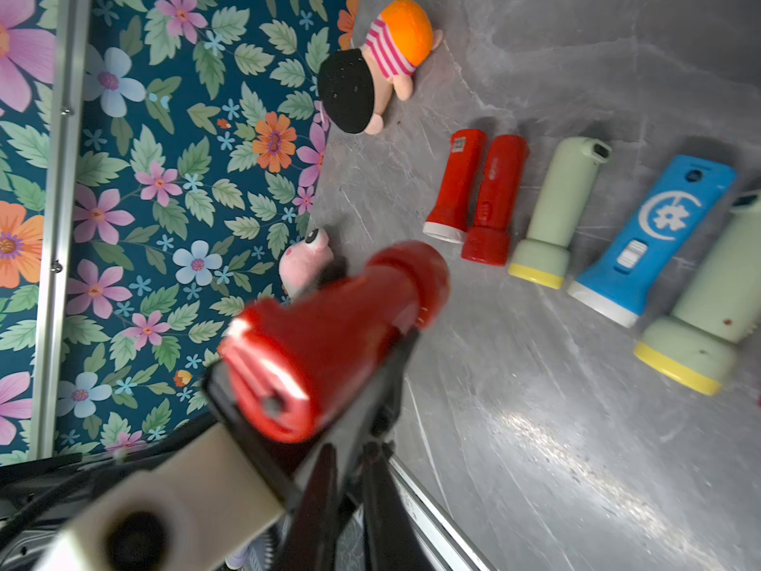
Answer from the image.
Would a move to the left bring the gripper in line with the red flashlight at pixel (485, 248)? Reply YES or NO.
NO.
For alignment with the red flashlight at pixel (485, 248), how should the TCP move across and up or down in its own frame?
Right: 140 mm / down: 29 mm.
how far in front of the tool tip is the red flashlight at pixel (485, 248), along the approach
Approx. 233 mm.
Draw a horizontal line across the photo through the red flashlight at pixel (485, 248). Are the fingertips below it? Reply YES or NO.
YES.
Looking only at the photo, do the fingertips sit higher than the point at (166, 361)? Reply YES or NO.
NO.
